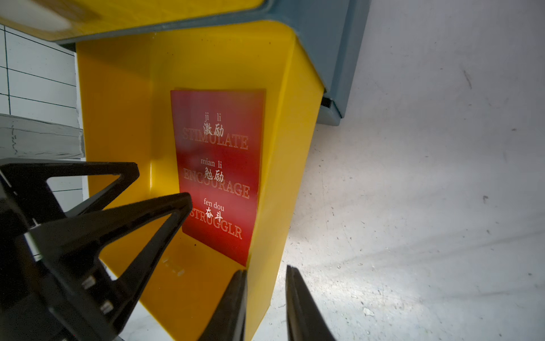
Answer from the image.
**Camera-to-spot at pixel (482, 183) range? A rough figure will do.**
14 cm.

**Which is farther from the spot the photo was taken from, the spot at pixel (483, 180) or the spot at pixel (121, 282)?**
The spot at pixel (483, 180).

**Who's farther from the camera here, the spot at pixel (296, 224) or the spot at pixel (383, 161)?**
The spot at pixel (296, 224).

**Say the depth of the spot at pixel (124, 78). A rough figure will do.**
19 cm.

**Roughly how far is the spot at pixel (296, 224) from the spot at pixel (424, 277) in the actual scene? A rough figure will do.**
12 cm.

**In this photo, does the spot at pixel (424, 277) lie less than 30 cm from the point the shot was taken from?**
Yes.

